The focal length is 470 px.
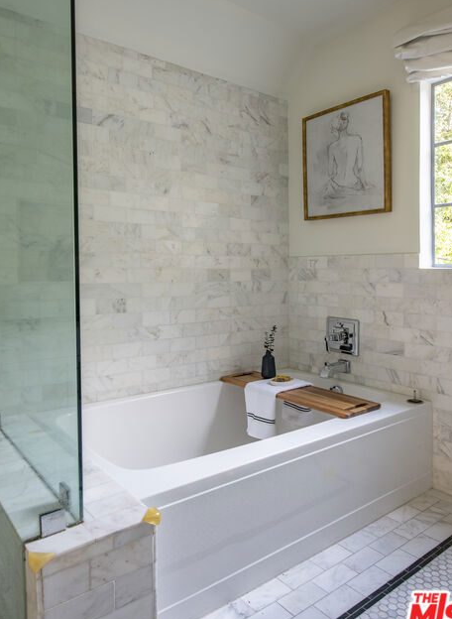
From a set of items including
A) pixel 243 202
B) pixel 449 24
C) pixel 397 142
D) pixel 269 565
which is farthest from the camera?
pixel 243 202

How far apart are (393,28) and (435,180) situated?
3.17 ft

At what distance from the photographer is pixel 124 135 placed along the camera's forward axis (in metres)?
2.71

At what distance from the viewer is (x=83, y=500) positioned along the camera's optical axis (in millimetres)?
1616

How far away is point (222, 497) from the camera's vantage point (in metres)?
1.84

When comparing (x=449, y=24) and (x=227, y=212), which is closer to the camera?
(x=449, y=24)

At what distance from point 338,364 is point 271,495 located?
1.35 meters

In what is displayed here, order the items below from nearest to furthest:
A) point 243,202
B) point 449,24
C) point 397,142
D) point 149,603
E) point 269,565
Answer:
1. point 149,603
2. point 269,565
3. point 449,24
4. point 397,142
5. point 243,202

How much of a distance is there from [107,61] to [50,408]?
208cm

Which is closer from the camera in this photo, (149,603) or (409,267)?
(149,603)

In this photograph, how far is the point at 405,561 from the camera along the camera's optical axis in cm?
210

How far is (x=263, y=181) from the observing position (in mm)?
3415

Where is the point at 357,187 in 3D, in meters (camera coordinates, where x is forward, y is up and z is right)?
(3.03, 0.80, 0.86)

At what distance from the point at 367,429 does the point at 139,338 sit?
1.39 meters

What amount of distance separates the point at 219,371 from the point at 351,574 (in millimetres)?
1521

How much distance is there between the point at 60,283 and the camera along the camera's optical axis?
137 cm

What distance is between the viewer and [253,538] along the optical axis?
76.9 inches

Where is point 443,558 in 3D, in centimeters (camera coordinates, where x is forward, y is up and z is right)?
(212, -110, 97)

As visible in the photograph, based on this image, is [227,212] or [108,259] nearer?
[108,259]

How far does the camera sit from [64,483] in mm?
1449

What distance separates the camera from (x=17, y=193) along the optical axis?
1.68 meters

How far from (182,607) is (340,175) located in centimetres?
259

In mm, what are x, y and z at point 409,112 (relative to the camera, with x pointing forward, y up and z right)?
(2728, 1170, 1092)
